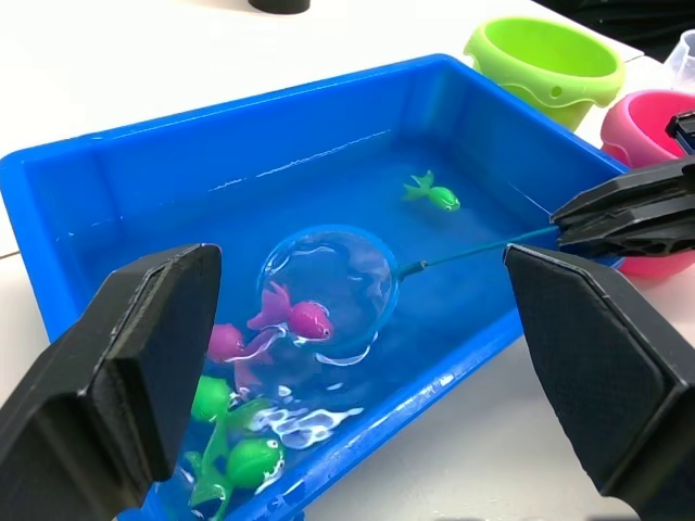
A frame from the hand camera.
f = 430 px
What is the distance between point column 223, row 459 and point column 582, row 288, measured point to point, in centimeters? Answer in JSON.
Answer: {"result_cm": 14.5}
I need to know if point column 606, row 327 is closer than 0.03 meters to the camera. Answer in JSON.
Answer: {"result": false}
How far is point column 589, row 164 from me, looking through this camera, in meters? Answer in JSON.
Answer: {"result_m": 0.265}
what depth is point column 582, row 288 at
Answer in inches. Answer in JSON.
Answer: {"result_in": 2.8}
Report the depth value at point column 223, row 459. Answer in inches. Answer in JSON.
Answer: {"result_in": 6.4}
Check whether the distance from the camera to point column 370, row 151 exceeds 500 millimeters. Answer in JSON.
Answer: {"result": false}
